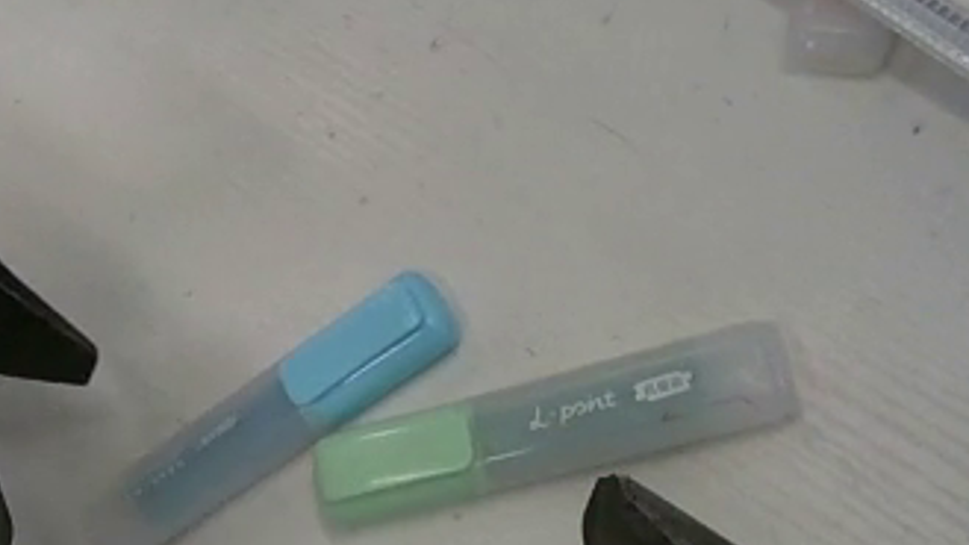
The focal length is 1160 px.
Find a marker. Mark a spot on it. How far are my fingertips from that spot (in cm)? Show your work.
Where the fingertips would meet: pixel (293, 505), depth ≈ 14.9 cm
Marker: pixel (717, 387), depth ≈ 25.8 cm
Ahead = object depth - fingertip depth = 25.8 - 14.9 = 10.9 cm
Right of the fingertips ≈ 9.0 cm
Down from the fingertips ≈ -1.4 cm
Straight-line distance = √(ahead² + right² + down²) = √(10.9² + 9.0² + (-1.4)²) = 14.2 cm
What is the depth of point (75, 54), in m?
0.381
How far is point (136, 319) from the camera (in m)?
0.346
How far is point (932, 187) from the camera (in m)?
0.257
